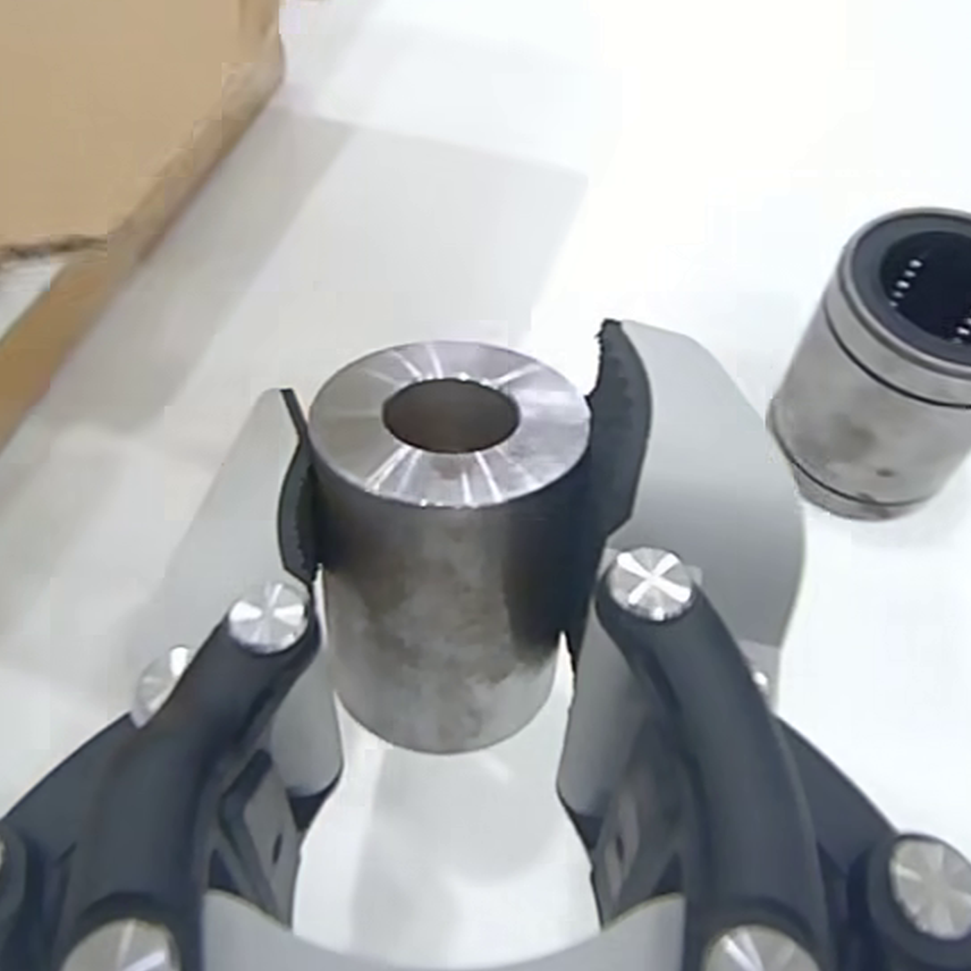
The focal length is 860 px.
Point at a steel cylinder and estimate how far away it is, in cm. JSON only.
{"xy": [472, 515], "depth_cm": 9.9}
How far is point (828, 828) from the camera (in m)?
0.075
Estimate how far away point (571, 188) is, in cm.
31.0
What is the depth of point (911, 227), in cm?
20.0
